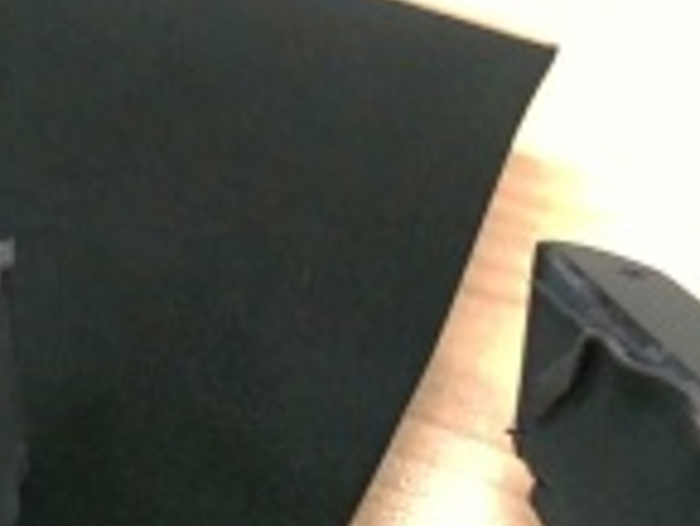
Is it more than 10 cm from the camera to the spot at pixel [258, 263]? yes
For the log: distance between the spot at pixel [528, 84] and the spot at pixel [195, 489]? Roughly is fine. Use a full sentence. In the real scene, the spot at pixel [528, 84] and the spot at pixel [195, 489] are separated by 7 cm, point to point.
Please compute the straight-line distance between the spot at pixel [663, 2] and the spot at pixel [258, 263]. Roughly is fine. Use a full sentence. The distance of the spot at pixel [663, 2] from the spot at pixel [258, 263] is about 7 cm.
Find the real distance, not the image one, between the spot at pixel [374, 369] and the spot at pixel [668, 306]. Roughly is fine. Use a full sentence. The vector from the spot at pixel [374, 369] to the spot at pixel [668, 306] has a length of 5 cm.
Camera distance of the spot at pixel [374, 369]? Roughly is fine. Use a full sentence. From where the picture was taken, the spot at pixel [374, 369] is about 13 cm away.
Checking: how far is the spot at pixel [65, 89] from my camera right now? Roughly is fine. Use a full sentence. The camera's distance to the spot at pixel [65, 89] comes out to 15 cm.
